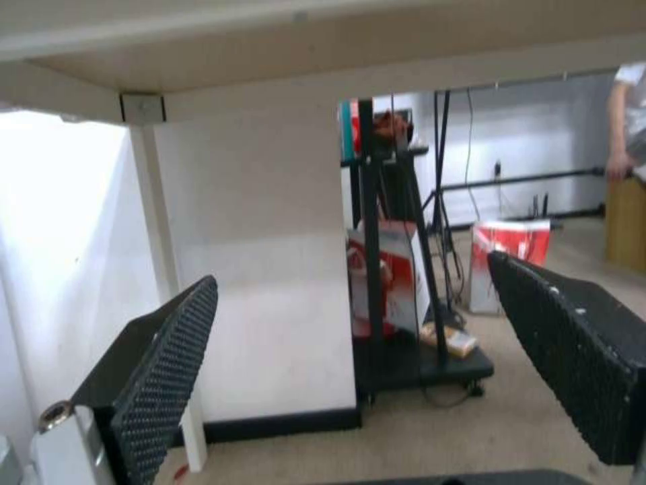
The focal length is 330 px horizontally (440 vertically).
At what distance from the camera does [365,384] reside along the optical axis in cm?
100.0

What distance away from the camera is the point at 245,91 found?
681 mm

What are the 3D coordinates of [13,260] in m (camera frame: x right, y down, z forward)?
(-0.840, 0.019, 0.872)

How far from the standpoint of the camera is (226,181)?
84.0cm

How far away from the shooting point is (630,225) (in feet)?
5.90

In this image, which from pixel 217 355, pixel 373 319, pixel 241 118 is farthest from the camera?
pixel 373 319

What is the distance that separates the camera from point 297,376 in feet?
3.08

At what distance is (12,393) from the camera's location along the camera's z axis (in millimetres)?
860

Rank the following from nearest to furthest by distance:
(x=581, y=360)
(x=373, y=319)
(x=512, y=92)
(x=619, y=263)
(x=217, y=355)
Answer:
(x=581, y=360) < (x=217, y=355) < (x=373, y=319) < (x=619, y=263) < (x=512, y=92)

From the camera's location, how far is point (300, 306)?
2.955ft

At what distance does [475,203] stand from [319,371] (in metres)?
2.52

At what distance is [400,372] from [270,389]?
0.40 meters

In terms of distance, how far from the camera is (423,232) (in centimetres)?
99.3

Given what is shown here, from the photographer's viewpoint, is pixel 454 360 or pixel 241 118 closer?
pixel 241 118

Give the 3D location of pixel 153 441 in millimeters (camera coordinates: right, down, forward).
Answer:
(-43, 36, 82)

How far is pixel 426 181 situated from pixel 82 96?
269.7 centimetres

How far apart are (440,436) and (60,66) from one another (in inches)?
39.50

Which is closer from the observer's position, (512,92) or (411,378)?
(411,378)

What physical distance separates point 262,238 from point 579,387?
0.82 m

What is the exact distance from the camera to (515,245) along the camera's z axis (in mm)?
1388

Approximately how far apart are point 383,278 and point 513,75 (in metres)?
0.59

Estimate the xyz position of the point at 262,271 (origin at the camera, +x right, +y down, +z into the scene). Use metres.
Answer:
(-0.164, 0.044, 0.881)

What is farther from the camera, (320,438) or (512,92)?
(512,92)
